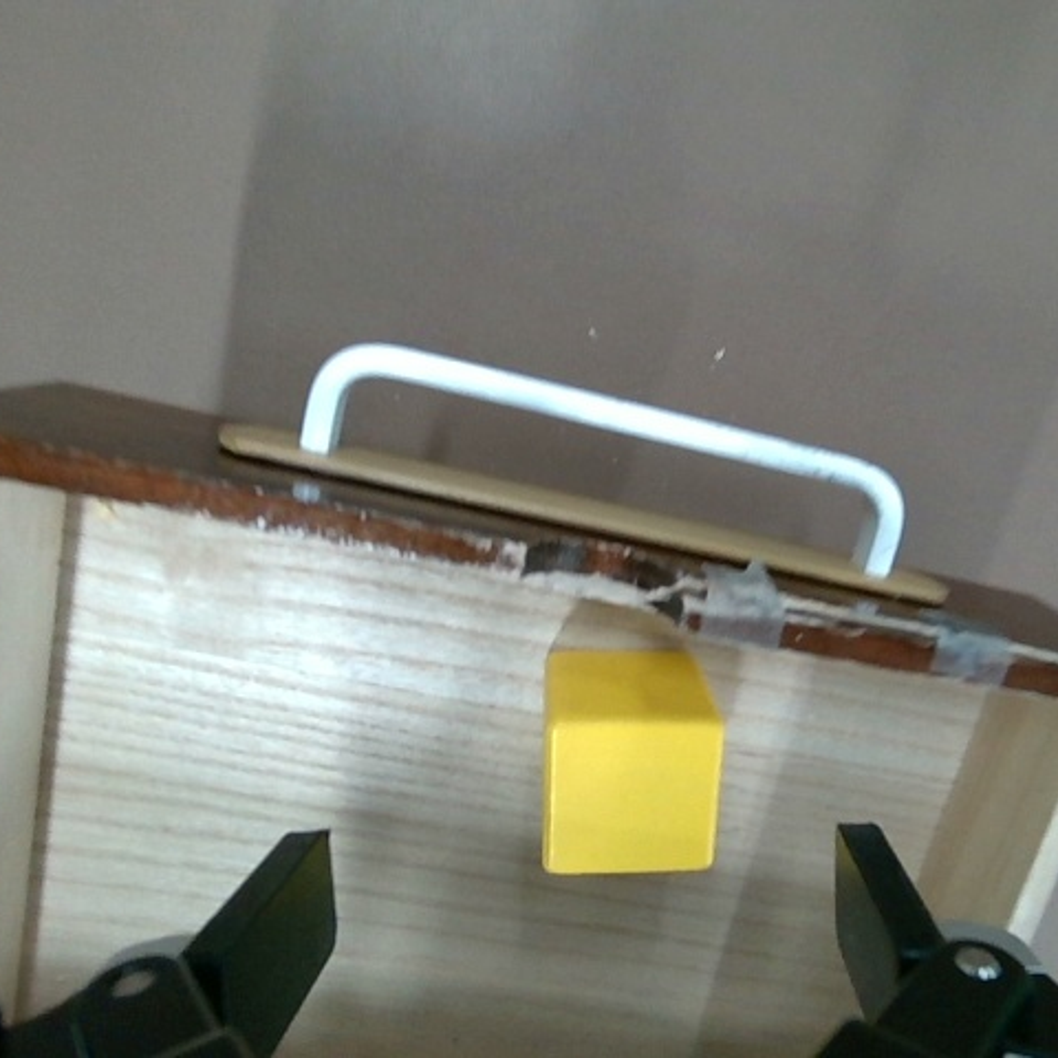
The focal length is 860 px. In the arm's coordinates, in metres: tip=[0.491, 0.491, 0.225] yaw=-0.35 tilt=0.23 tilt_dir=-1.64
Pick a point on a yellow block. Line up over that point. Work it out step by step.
Yellow block: pixel (633, 728)
Where the gripper would land: (580, 605)
Gap right in the image: about 0.013 m
Gap up in the image: about -0.011 m
Image right, in the arm's axes = (cos(yaw), sin(yaw)) = (cos(-0.35), sin(-0.35)) = (0.939, -0.343)
Image up, in the arm's axes = (-sin(yaw), cos(yaw)) = (0.343, 0.939)
Move = gap right * image right + gap up * image up = 0.013 * (0.939, -0.343) + (-0.011) * (0.343, 0.939) = (0.008, -0.015) m
Goal = tip + move = (0.491, 0.491) + (0.008, -0.015) = (0.499, 0.476) m
Distance to move = sqrt(0.008^2 + (-0.015)^2) = 0.017 m
Lined up already (within 0.02 m)? 0.017 < 0.02, so yes
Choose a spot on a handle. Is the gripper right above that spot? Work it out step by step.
Handle: pixel (351, 364)
Where the gripper would land: (580, 605)
Gap right in the image: about -0.055 m
Gap up in the image: about 0.081 m
Image right, in the arm's axes = (cos(yaw), sin(yaw)) = (cos(-0.35), sin(-0.35)) = (0.939, -0.343)
Image up, in the arm's axes = (-sin(yaw), cos(yaw)) = (0.343, 0.939)
Move = gap right * image right + gap up * image up = -0.055 * (0.939, -0.343) + 0.081 * (0.343, 0.939) = (-0.024, 0.095) m
Goal = tip + move = (0.491, 0.491) + (-0.024, 0.095) = (0.467, 0.586) m
Distance to move = sqrt((-0.024)^2 + 0.095^2) = 0.098 m
Lined up (within 0.02 m)? 0.098 >= 0.02, so no
